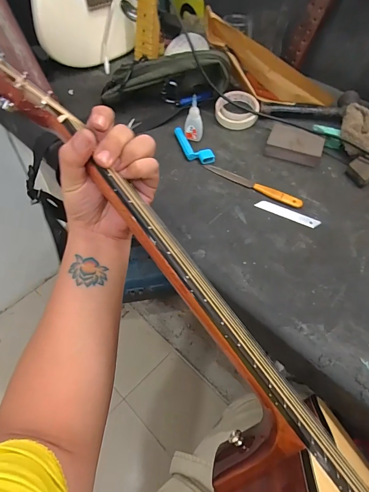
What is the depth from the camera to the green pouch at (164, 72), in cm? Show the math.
Opposite edges: (103, 88), (230, 68)
Real size parallel to the image plane: about 26.6 cm
Size in pixels = sqrt((230 - 103)^2 + (88 - 68)^2) = 129 px
Focal length: about 310 px
Distance = focal length * real size / size in pixels = 310 * 26.6 / 129 = 63.9 cm
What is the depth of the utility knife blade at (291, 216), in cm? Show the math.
Opposite edges: (257, 202), (318, 225)
Real size parallel to the image plane: about 10.8 cm
Size in pixels = sqrt((318 - 257)^2 + (225 - 202)^2) = 65 px
Distance = focal length * real size / size in pixels = 310 * 10.8 / 65 = 51.5 cm
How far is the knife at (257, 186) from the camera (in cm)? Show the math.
Opposite edges: (204, 167), (303, 205)
Real size parallel to the image plane: about 18.5 cm
Size in pixels = sqrt((303 - 204)^2 + (205 - 167)^2) = 106 px
Distance = focal length * real size / size in pixels = 310 * 18.5 / 106 = 54.1 cm
